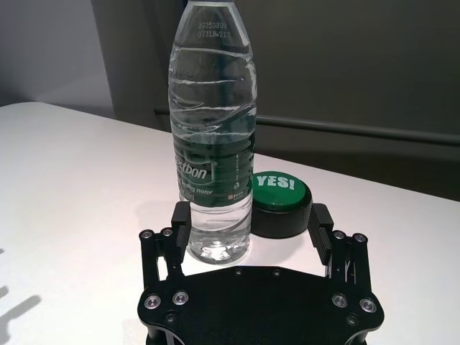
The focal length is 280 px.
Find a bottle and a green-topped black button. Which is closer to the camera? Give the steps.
Bottle: at (213, 85), depth ≈ 16.0 cm
Green-topped black button: at (282, 204), depth ≈ 27.7 cm
Depths: 16.0 < 27.7
Closer: bottle
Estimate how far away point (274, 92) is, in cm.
82.3
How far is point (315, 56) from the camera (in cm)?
73.4
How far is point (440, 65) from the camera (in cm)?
64.9
